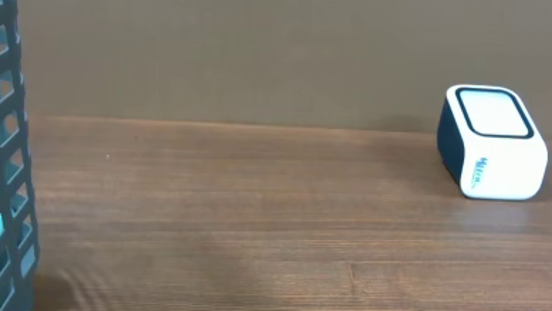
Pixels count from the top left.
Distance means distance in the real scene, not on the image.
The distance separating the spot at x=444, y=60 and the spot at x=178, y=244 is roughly 41cm.
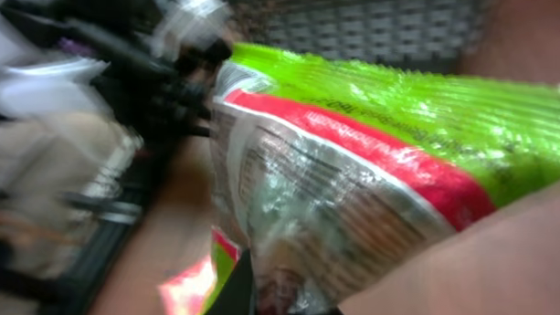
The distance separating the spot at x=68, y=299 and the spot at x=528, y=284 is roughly 48cm.
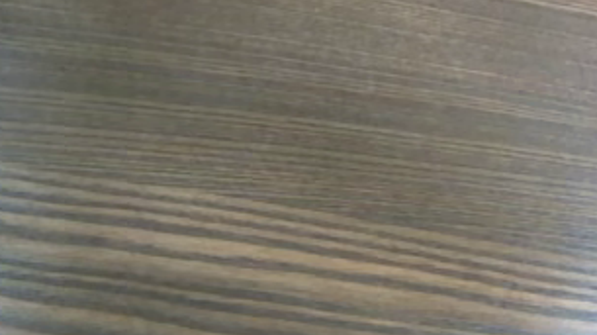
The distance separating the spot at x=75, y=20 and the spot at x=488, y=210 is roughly 17cm.
